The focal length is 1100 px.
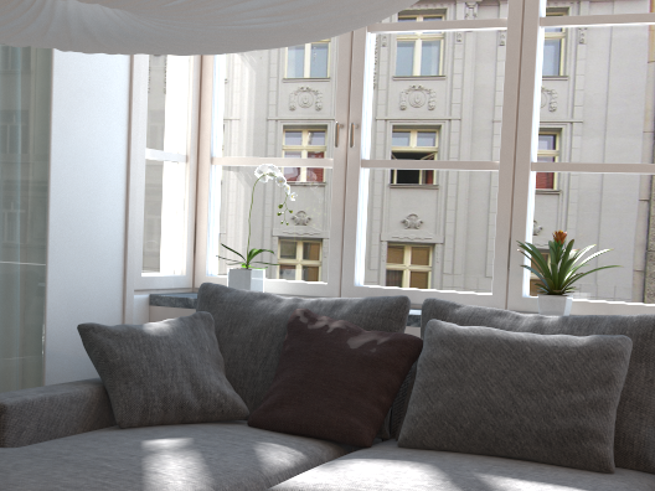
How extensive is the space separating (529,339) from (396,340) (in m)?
0.44

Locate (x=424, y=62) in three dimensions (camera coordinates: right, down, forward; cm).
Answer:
(557, -1040, 6335)

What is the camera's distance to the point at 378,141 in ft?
212

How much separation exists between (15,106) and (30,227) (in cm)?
41

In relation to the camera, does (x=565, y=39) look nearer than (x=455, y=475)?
No

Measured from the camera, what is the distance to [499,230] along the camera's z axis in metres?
4.13

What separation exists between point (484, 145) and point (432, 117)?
3.57 metres

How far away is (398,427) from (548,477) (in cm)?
69

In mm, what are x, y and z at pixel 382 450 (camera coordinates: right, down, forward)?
(167, 620, 3278)

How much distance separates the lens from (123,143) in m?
4.22

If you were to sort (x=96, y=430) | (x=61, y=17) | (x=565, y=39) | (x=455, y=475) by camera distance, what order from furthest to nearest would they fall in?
1. (x=565, y=39)
2. (x=96, y=430)
3. (x=455, y=475)
4. (x=61, y=17)

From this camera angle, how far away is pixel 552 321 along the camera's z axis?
11.4 feet

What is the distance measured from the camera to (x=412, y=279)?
63.3 m

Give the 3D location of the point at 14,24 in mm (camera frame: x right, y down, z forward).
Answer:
(-614, -432, 2202)

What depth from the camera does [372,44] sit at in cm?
4013

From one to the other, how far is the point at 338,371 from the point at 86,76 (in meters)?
1.45

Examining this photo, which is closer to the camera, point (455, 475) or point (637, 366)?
point (455, 475)

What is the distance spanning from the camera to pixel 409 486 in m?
2.82

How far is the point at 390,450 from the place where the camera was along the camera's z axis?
10.7 feet

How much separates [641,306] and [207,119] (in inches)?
76.9

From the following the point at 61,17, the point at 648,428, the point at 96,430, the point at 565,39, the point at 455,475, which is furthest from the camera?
the point at 565,39

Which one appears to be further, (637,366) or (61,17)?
(637,366)

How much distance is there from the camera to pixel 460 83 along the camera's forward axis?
62.4 metres
